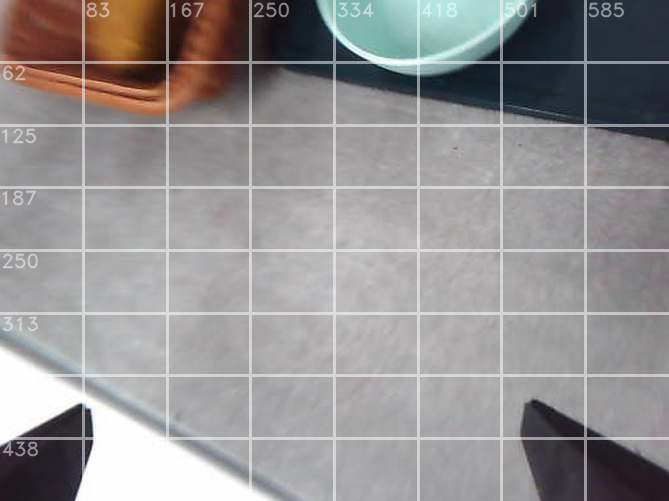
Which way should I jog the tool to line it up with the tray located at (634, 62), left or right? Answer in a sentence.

Relative to the gripper, the tray located at (634, 62) is on the right.

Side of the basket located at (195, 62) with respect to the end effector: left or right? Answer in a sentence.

The lateral correction needed for the basket located at (195, 62) is to the left.

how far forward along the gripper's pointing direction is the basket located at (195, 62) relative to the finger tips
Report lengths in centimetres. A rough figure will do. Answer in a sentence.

In the gripper's forward direction, the gap from the tips to the basket located at (195, 62) measures 26 centimetres.

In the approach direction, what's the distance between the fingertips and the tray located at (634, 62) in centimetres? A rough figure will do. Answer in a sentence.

The tray located at (634, 62) lies ahead of the gripper tips, along the gripper axis, by 21 centimetres.

